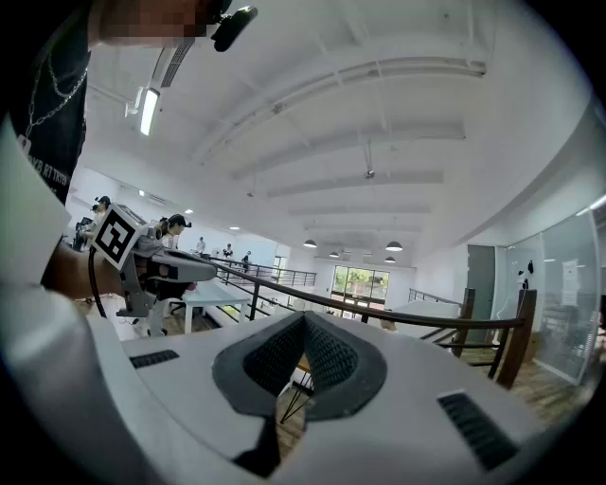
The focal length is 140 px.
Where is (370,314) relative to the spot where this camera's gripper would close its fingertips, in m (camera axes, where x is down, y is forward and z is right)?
(0.619, 1.050, 0.625)

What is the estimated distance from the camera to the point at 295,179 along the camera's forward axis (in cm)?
436.6

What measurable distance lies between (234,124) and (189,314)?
3218mm

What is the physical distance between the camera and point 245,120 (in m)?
2.052

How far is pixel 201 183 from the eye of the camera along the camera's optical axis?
14.528ft

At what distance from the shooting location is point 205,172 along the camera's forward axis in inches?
154.37

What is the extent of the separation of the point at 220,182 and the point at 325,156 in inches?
147.49

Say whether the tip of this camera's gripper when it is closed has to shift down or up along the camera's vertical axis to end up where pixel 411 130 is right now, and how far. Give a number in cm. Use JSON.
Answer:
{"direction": "up", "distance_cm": 205.0}

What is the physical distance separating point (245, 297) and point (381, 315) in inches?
65.08

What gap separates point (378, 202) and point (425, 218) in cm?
210.8

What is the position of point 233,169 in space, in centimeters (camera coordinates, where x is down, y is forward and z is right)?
(-235.5, 405.0, -226.1)

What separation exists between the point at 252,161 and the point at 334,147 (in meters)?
2.376

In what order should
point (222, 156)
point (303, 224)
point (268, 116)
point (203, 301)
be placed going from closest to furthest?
point (203, 301), point (268, 116), point (222, 156), point (303, 224)

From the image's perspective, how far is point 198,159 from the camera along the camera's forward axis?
3249mm

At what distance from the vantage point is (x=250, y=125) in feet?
7.130

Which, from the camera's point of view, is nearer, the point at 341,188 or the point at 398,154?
the point at 398,154

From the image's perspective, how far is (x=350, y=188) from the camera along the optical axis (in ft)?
13.886

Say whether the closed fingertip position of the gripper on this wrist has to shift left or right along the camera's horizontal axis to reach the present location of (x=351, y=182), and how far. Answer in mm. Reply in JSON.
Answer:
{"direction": "right", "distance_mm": 1427}

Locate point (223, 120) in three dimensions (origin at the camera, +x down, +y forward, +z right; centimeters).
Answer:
(-237.4, 207.3, -155.5)

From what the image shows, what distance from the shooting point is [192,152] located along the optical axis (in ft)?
9.642

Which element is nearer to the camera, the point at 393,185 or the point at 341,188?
the point at 393,185

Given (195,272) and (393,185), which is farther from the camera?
(393,185)

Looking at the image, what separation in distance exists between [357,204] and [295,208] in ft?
8.957

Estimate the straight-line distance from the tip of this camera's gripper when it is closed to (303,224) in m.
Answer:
7.246

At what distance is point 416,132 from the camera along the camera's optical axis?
1751 millimetres

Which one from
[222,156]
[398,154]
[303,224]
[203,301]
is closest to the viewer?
[203,301]

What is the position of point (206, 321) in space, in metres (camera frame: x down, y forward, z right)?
(1.499, 2.172, -1.811)
